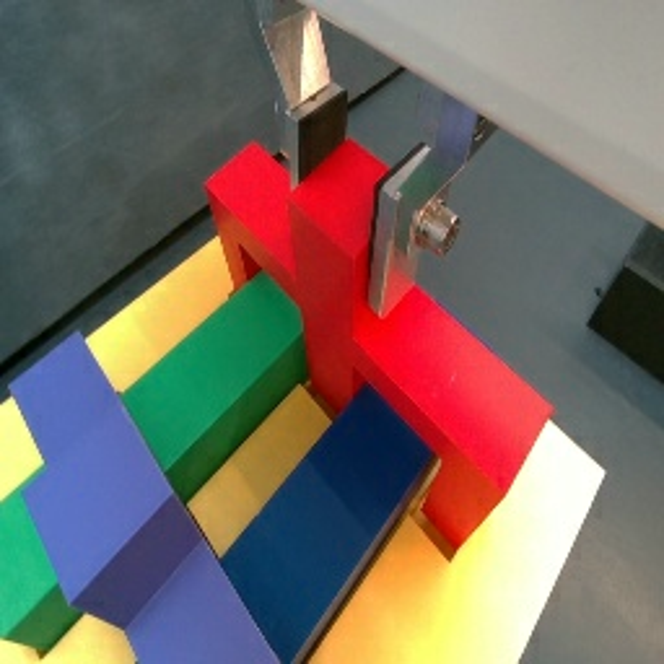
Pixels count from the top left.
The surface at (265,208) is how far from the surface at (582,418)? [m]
0.230 metres or so.
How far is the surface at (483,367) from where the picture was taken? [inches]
It's 5.5 inches away.
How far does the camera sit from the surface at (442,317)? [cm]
Its depth is about 15.0 centimetres.
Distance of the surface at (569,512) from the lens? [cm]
18.3 centimetres or so.
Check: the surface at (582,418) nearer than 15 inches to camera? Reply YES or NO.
YES
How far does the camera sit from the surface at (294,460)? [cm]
Its depth is about 19.4 centimetres.
